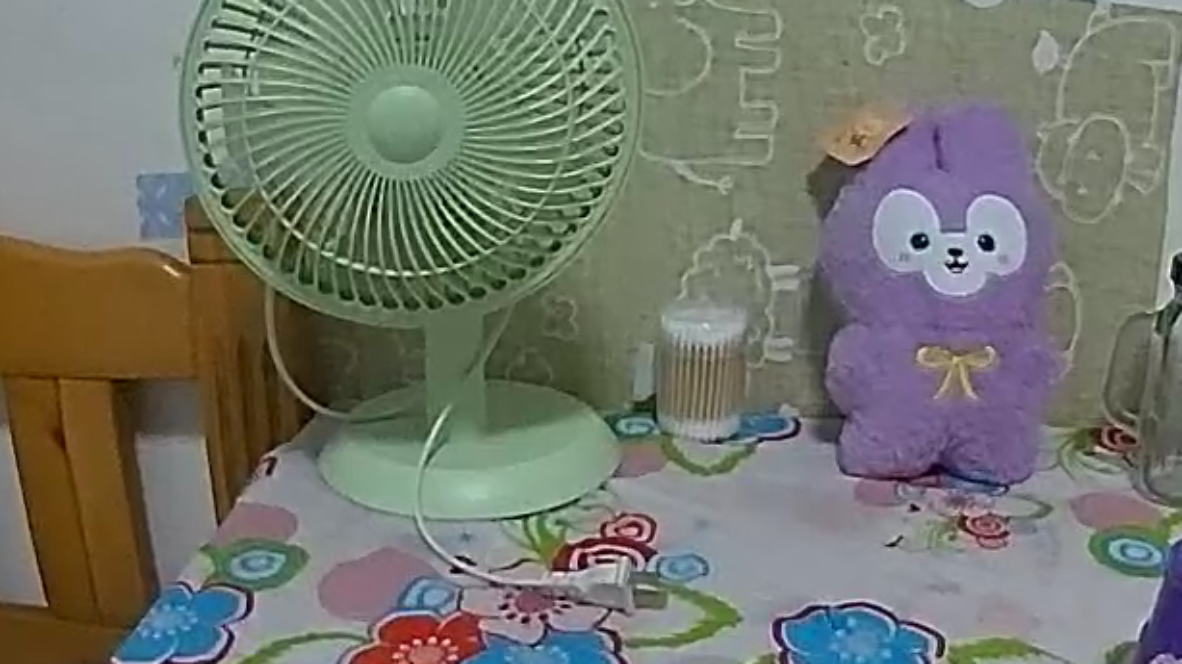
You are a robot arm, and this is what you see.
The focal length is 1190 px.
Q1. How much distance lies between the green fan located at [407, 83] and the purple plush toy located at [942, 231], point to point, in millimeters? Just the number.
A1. 322

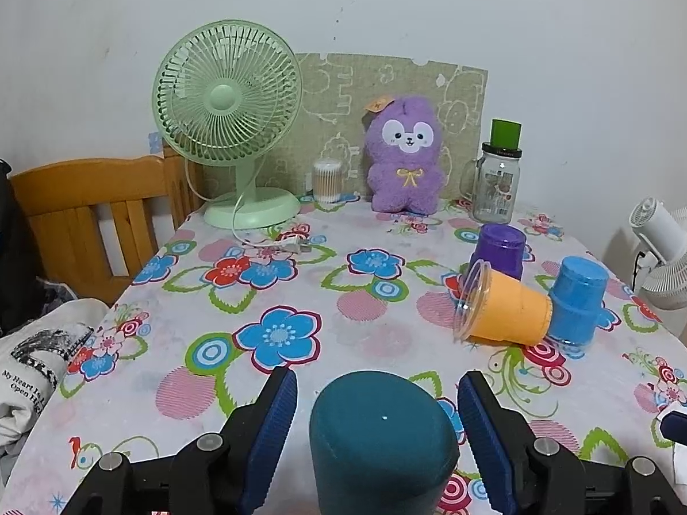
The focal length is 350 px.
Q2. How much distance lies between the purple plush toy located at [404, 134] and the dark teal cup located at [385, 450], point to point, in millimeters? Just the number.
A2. 565

